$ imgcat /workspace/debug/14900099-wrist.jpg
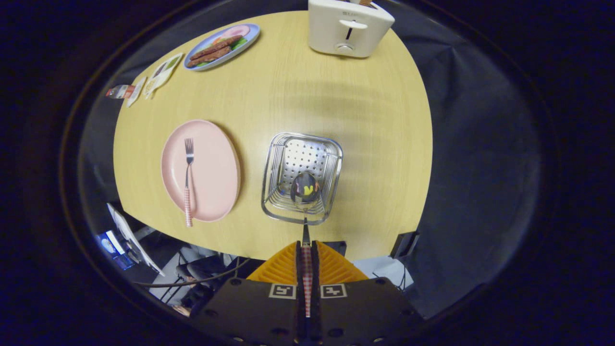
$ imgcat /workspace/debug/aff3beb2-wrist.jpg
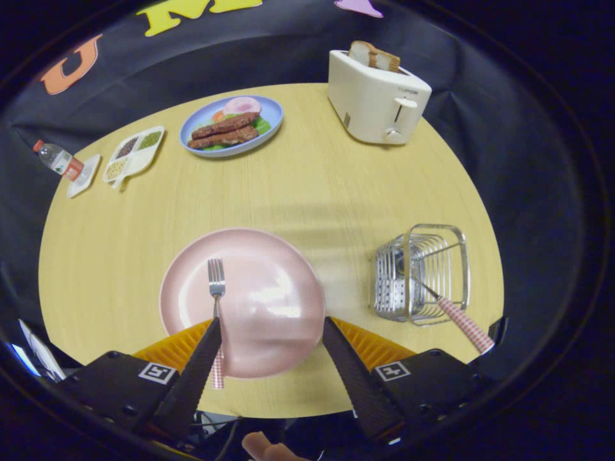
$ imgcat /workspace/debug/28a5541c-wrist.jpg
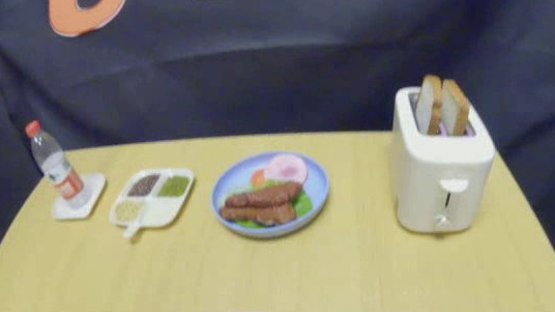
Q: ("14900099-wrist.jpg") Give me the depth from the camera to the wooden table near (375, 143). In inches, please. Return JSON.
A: {"value_in": 9.7}
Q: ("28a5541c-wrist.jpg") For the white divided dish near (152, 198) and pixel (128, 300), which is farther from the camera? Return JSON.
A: {"value": "white divided dish near (152, 198)"}
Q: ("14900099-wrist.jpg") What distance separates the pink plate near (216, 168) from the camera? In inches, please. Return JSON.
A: {"value_in": 9.5}
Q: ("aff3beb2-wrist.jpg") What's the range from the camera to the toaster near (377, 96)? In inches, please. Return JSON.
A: {"value_in": 8.6}
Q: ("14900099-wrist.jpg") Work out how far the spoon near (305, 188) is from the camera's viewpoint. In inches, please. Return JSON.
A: {"value_in": 7.6}
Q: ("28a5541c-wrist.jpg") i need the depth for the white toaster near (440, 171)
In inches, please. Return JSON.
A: {"value_in": 14.7}
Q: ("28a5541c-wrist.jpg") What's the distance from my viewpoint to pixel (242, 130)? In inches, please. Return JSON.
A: {"value_in": 33.1}
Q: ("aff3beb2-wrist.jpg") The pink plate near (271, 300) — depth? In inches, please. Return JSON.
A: {"value_in": 8.9}
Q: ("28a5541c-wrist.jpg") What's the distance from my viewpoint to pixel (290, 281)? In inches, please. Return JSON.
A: {"value_in": 16.9}
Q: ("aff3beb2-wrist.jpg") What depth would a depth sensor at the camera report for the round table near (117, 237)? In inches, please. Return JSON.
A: {"value_in": 9.5}
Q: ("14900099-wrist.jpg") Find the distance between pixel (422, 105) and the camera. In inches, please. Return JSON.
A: {"value_in": 9.0}
